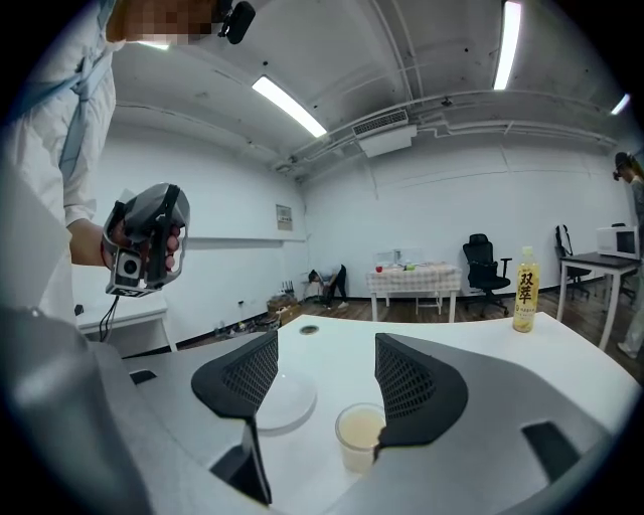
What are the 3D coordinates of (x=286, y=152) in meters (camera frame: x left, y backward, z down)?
(0.723, -2.588, -2.096)

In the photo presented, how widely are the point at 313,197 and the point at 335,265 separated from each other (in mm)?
1670

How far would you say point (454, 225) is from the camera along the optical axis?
2.016 m

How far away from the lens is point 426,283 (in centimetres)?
137.7

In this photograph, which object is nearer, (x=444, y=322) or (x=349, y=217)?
(x=444, y=322)

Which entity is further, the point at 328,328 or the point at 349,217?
the point at 349,217

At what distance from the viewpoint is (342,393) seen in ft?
0.714

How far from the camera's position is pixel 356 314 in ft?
7.933

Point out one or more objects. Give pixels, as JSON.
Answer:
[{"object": "cup", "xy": [360, 433]}, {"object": "bottle", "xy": [524, 277]}, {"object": "dish", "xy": [285, 401]}]

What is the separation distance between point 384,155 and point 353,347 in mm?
3321

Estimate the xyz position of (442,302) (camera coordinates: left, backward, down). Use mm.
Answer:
(-2076, -2196, 759)

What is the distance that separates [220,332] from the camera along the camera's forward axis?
6.177 ft

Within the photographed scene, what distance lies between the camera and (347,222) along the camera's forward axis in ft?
10.023

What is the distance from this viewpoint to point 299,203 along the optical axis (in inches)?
135.93

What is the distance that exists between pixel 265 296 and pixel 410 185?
332.1cm

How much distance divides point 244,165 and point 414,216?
3156mm

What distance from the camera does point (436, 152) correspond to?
201.3 centimetres

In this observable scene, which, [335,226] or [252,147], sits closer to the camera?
[252,147]
